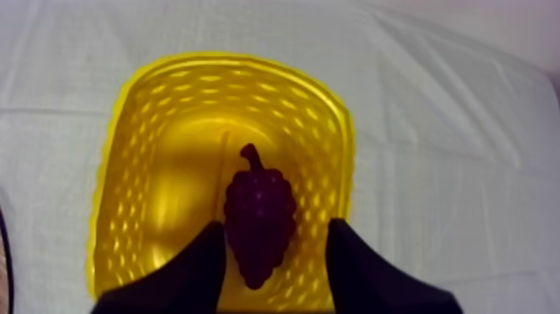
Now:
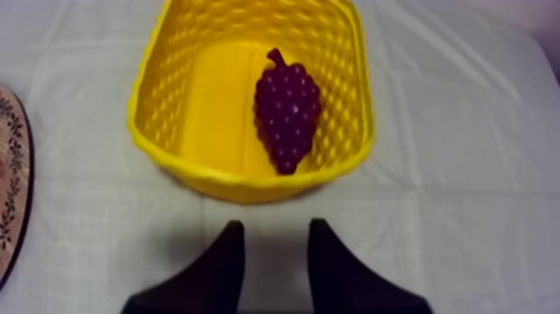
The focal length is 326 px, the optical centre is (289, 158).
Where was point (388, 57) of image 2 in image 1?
[385, 128]
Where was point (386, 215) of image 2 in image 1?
hidden
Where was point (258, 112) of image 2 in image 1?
[228, 221]
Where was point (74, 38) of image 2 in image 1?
[32, 97]
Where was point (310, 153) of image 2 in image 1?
[281, 261]
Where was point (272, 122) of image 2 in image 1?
[241, 241]
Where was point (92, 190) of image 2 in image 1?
[68, 284]
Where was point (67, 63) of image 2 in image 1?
[27, 131]
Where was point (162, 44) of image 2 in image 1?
[113, 176]
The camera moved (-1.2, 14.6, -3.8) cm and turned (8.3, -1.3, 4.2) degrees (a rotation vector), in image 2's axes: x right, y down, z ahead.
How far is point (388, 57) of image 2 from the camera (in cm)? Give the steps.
In image 1: (385, 128)
Lens distortion: too large to triangulate
Depth by eye ≈ 40.7 cm
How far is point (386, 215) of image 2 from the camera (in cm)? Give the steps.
In image 1: hidden, so can't triangulate
Depth by eye ≈ 32.3 cm
